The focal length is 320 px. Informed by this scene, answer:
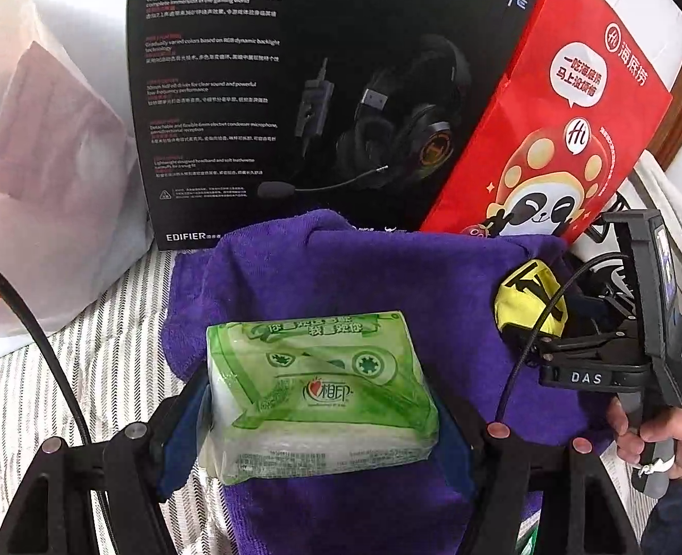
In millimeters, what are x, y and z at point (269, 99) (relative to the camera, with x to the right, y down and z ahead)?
(-35, -91, 140)

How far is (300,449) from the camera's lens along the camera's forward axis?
0.274 feet

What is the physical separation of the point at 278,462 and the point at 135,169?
18.5 cm

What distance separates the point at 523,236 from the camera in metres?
0.267

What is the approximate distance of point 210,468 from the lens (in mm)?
93

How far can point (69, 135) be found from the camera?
0.100 m

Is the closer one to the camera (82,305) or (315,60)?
(315,60)

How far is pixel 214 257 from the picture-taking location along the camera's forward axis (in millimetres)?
173

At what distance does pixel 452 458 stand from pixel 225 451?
6.8 cm

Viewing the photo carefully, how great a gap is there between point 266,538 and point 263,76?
212 millimetres

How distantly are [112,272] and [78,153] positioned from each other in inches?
3.54

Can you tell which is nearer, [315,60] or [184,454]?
[184,454]

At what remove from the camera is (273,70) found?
5.00 inches

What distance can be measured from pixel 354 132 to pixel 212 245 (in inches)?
4.96

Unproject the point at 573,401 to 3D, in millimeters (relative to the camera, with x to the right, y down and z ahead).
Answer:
(220, 113, 220)

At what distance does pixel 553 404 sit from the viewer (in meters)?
0.213

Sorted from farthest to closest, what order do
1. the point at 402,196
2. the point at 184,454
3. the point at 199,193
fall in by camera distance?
the point at 402,196, the point at 199,193, the point at 184,454

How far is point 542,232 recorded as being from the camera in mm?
282

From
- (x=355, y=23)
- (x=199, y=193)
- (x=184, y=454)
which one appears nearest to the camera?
(x=184, y=454)

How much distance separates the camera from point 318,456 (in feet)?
0.278

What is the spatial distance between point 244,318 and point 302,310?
0.150 ft

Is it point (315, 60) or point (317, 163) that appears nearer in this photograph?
point (315, 60)

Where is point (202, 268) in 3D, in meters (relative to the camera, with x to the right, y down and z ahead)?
(-0.095, -0.006, 0.204)
